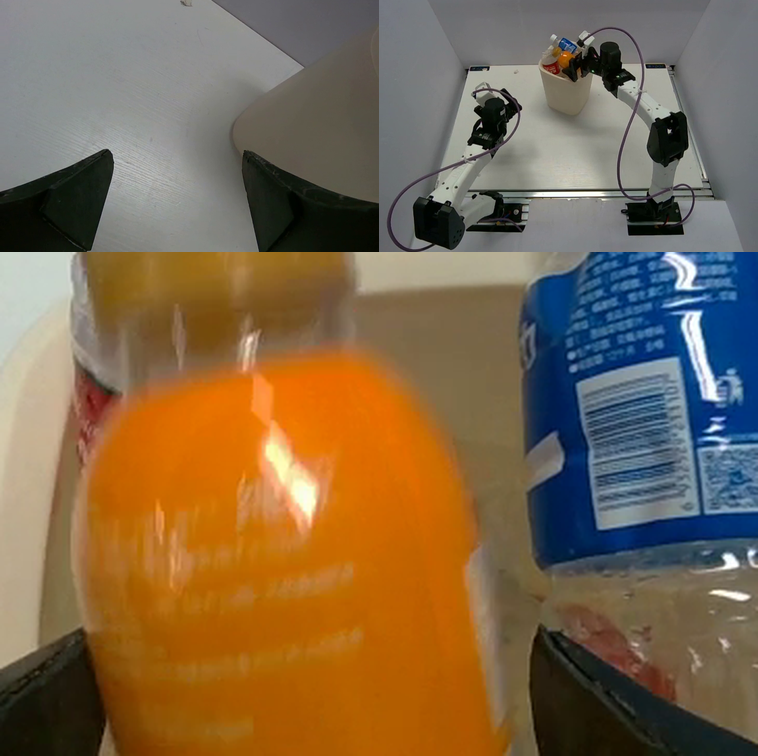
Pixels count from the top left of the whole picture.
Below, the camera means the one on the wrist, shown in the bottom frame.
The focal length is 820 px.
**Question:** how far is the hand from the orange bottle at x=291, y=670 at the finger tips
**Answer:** 3.7 cm

